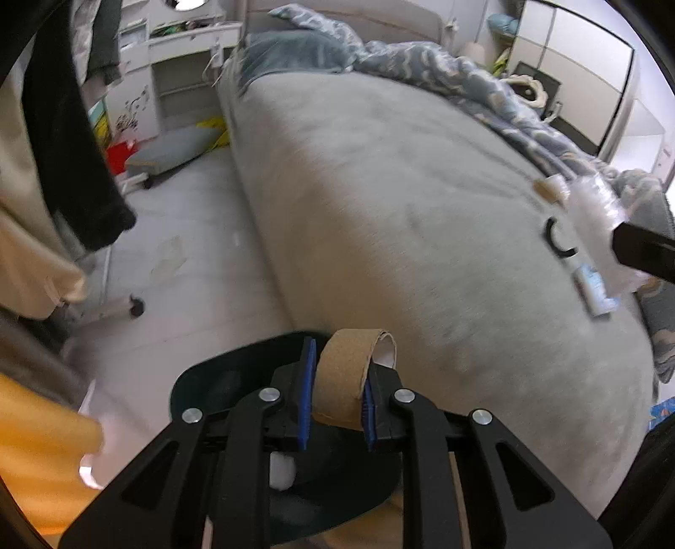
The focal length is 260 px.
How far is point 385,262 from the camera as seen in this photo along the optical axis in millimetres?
214

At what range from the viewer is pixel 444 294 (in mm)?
179

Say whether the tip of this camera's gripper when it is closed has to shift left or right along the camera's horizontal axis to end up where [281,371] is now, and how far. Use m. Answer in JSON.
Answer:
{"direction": "left", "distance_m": 0.021}

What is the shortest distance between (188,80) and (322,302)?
1624mm

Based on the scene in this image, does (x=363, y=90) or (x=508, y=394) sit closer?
(x=508, y=394)

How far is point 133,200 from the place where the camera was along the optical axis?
796 mm

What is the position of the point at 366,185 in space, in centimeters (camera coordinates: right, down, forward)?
(3.1, -9.6, 25.2)

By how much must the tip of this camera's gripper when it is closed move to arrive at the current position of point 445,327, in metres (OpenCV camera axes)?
(0.078, -0.001, 0.039)

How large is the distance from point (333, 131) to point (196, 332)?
52.5cm

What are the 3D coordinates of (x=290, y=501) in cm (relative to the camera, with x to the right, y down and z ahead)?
(-8.1, 39.8, 33.5)

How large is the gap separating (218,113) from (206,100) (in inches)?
5.32

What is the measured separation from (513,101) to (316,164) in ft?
2.163

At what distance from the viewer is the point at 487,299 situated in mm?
168

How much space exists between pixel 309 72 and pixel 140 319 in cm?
87.4

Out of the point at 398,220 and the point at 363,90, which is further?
the point at 363,90

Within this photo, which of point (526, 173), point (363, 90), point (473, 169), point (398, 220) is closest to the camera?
point (398, 220)

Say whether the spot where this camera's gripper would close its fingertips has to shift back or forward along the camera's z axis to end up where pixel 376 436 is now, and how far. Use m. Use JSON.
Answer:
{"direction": "back", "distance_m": 0.067}

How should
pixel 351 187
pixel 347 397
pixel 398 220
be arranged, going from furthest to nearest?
pixel 351 187, pixel 398 220, pixel 347 397

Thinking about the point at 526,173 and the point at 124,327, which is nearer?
the point at 526,173

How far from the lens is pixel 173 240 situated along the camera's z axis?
0.708 meters

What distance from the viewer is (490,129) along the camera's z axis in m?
0.533

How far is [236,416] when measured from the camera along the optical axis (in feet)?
0.213

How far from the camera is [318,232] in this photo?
0.969ft

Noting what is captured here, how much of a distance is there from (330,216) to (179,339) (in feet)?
1.642

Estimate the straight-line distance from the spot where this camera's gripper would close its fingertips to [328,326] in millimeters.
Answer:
182

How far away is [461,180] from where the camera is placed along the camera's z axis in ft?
0.864

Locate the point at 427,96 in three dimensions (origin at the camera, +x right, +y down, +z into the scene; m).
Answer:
(0.295, -0.587, 0.641)
